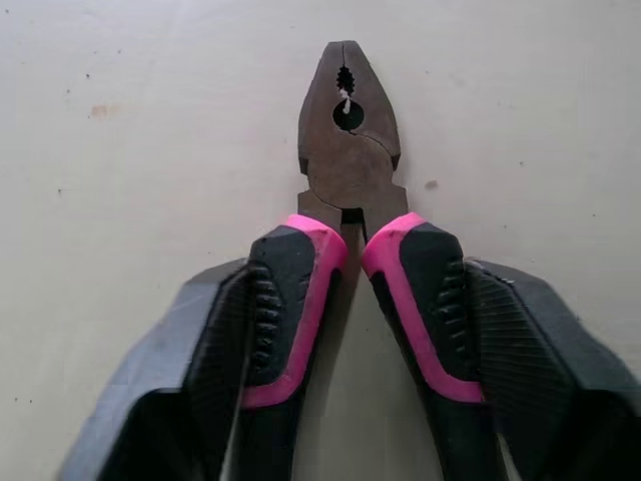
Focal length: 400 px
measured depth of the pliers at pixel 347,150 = 110 mm
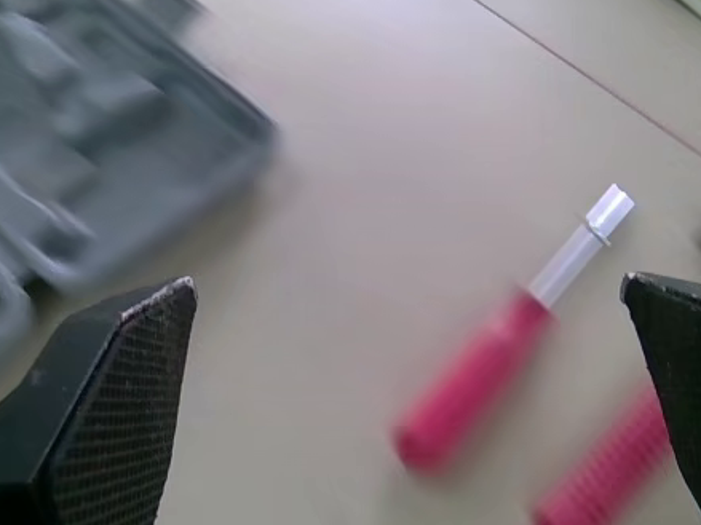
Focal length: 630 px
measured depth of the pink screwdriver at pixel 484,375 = 237 mm
